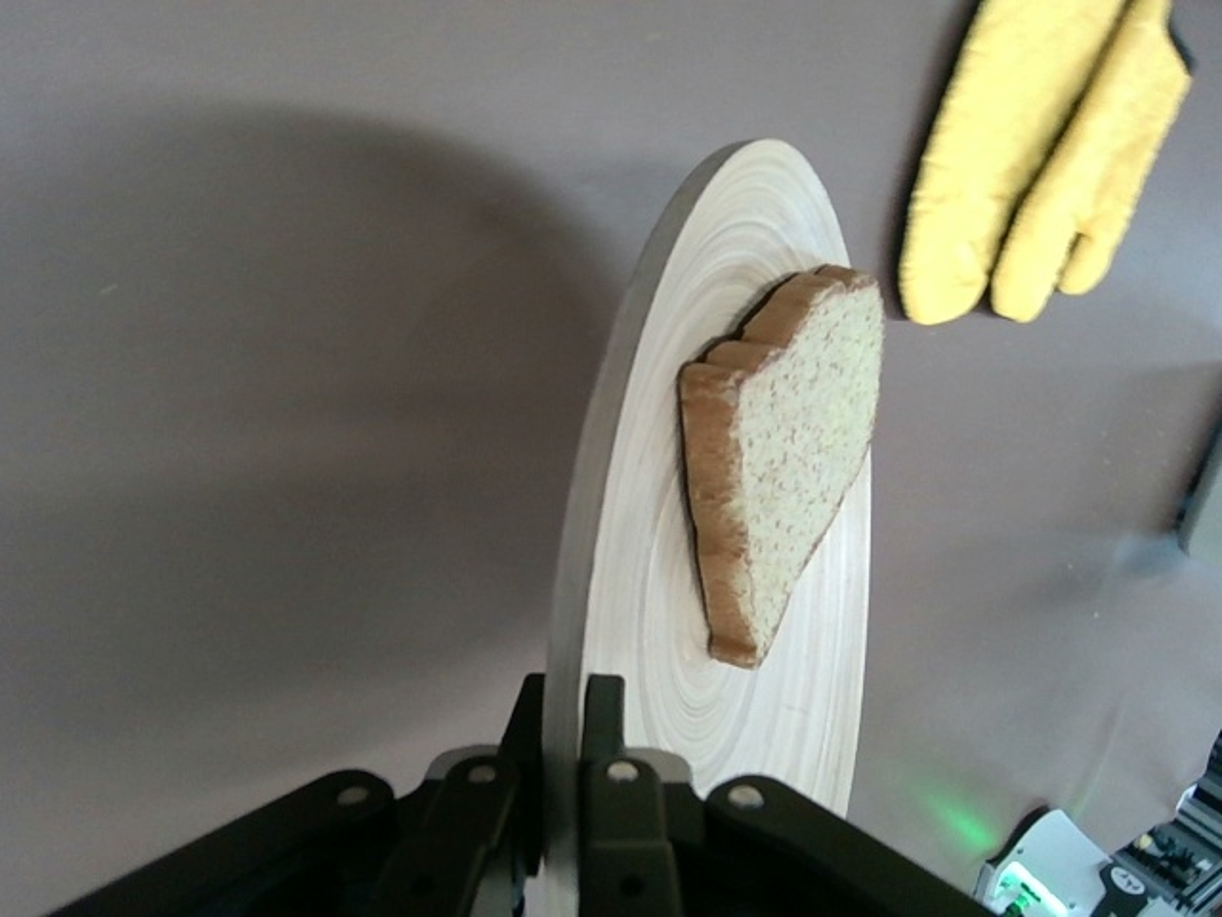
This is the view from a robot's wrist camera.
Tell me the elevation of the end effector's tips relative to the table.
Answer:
21.9 centimeters.
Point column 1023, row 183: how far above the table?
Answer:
1.7 centimeters.
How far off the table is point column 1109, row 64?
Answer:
3.0 centimeters.
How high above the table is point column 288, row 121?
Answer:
0.0 centimeters.
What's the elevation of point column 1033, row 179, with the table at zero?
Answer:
1.7 centimeters.
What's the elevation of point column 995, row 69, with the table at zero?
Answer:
1.8 centimeters.
